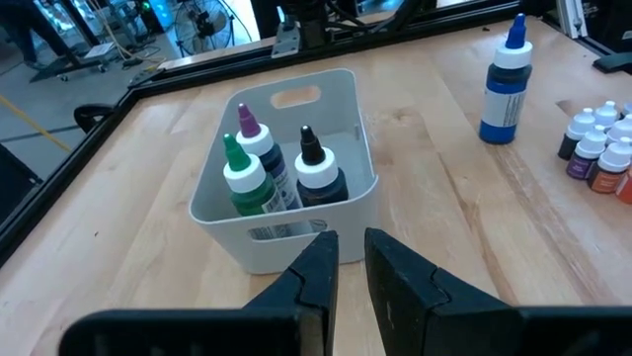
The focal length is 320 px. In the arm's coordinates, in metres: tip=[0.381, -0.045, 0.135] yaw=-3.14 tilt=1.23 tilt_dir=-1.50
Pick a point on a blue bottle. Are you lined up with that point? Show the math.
Blue bottle: at (510, 68)
Where the gripper would land, going straight down: below the picture
Offset right in the picture ≈ 0.148 m
Offset up in the picture ≈ 0.198 m
Picture right, in the arm's axes = (cos(yaw), sin(yaw)) = (cos(-3.14), sin(-3.14)) = (-1.000, -0.002)
Picture up, in the arm's axes = (-sin(yaw), cos(yaw)) = (0.002, -1.000)
Move = offset right * picture right + offset up * picture up = 0.148 * (-1.000, -0.002) + 0.198 * (0.002, -1.000) = (-0.148, -0.198) m
Goal = tip + move = (0.381, -0.045) + (-0.148, -0.198) = (0.233, -0.243) m
Length of the move = sqrt((-0.148)^2 + (-0.198)^2) = 0.247 m
Lined up (within 0.02 m)? 0.247 >= 0.02, so no
